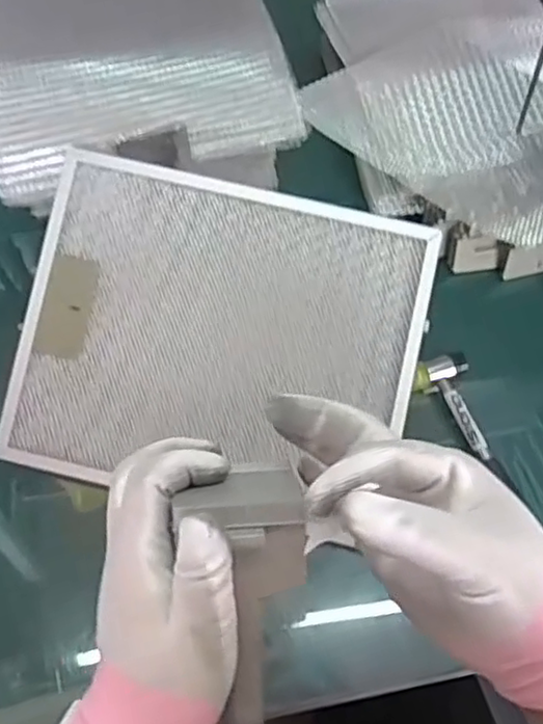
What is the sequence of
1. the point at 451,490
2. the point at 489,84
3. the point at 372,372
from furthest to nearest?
the point at 489,84 > the point at 372,372 > the point at 451,490

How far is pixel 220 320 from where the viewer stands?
59.8cm

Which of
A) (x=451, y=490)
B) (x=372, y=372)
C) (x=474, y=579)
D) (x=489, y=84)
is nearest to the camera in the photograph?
(x=474, y=579)

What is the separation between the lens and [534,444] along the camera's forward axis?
3.386 feet

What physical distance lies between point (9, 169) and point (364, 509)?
478mm

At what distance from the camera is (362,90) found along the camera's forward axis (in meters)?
0.781

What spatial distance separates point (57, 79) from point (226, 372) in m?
0.321

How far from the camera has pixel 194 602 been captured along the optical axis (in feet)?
0.957

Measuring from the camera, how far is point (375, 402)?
577 mm

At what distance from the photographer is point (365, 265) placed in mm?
593

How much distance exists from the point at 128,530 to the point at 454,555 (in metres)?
0.141

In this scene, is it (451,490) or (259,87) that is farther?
(259,87)

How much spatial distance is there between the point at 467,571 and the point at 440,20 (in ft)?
2.619

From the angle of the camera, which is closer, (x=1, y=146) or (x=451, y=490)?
(x=451, y=490)

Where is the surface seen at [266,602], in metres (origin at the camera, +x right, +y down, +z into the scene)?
(-0.006, 0.270, 0.772)

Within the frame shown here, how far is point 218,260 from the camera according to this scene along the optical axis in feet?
1.962

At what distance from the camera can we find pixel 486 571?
26.7 centimetres

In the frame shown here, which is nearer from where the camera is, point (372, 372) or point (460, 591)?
point (460, 591)

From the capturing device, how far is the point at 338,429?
32.4cm

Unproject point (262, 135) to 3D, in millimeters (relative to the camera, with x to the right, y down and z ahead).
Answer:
(-8, -200, 595)

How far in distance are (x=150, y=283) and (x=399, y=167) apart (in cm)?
29.6

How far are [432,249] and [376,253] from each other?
0.048 metres

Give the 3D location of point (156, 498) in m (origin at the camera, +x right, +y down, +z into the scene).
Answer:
(-0.052, 0.062, 0.309)
